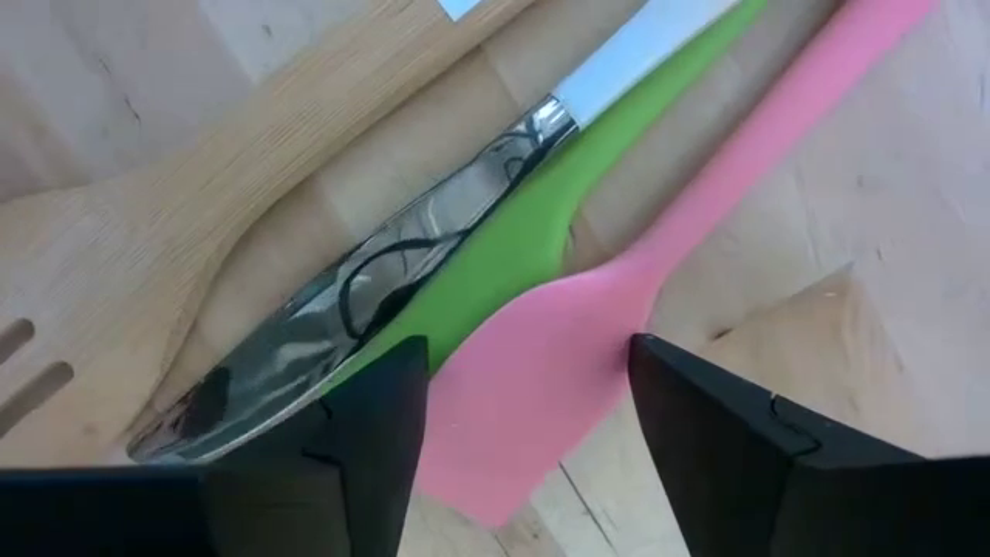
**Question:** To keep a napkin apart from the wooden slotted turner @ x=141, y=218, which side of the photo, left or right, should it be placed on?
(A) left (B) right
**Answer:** (B) right

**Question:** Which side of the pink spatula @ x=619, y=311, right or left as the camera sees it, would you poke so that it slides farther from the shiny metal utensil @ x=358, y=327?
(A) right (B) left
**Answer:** (B) left

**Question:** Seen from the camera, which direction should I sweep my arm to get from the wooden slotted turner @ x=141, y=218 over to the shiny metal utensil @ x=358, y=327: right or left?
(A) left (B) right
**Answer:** (B) right

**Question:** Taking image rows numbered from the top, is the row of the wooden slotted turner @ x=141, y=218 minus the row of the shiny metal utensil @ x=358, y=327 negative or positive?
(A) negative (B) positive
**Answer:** (A) negative

